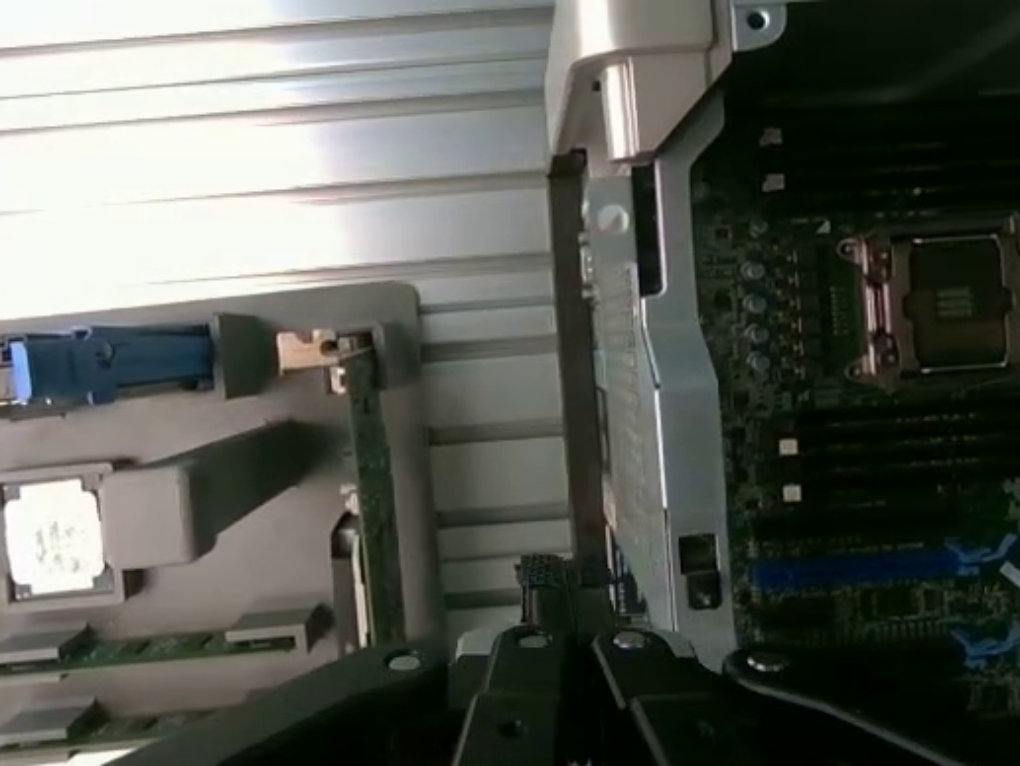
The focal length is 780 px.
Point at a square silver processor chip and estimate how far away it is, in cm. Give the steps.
Position in the image: (54, 539)
Opposite edges: (46, 483), (61, 592)
Apparent size = √((61 − 46)² + (592 − 483)²) = 110 px
True size ≈ 5.0 cm
Distance = focal length × true size / apparent size = 780 × 5.0 / 110 = 35.5 cm
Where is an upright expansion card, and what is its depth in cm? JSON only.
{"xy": [369, 494], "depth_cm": 29.9}
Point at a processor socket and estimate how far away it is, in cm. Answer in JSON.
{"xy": [951, 299], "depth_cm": 35.1}
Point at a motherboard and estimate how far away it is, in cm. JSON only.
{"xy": [817, 494], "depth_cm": 35.1}
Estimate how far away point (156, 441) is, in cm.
36.2
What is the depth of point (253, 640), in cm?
34.5
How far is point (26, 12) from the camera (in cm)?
37.3
